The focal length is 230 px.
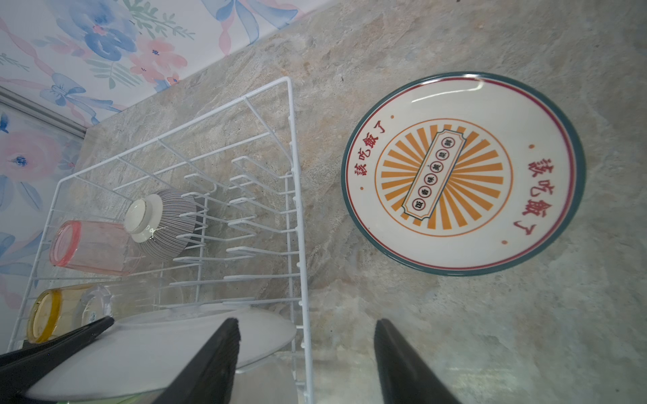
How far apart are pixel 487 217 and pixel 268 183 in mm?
270

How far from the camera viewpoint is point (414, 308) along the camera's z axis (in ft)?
0.755

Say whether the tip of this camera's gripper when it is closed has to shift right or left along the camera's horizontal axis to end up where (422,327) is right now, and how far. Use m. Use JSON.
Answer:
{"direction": "right", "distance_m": 0.116}

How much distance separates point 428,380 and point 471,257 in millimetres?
178

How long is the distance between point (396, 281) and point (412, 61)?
0.890ft

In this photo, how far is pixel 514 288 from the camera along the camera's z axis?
204mm

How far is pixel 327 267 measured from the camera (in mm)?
278

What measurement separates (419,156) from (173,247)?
0.345 metres

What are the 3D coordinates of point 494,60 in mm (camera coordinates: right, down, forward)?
(220, -154, 264)

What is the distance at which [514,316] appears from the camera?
199 millimetres

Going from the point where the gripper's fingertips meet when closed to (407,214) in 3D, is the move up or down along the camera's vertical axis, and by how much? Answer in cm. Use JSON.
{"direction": "up", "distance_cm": 3.8}

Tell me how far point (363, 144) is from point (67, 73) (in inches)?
29.41

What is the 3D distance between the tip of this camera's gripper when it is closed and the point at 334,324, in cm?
18.4

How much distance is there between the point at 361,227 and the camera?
0.781 ft

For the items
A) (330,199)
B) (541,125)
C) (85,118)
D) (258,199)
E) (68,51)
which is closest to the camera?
(541,125)

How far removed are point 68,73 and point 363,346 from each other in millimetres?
841

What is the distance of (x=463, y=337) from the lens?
0.685 feet

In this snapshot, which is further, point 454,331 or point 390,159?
point 390,159

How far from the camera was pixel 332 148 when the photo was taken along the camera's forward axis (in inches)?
12.68

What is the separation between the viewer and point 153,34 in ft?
1.570

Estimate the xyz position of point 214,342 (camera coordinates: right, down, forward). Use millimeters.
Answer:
(-32, 45, 78)

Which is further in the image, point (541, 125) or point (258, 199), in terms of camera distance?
point (258, 199)

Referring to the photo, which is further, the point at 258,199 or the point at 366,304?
the point at 258,199

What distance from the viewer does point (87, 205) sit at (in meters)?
0.564

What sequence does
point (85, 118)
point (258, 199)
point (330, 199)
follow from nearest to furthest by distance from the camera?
point (330, 199) < point (258, 199) < point (85, 118)

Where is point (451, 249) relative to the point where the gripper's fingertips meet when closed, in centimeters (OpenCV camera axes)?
(13.6, -0.9, 11.5)

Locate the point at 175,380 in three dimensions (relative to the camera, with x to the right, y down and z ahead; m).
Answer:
(-0.037, 0.047, 0.063)
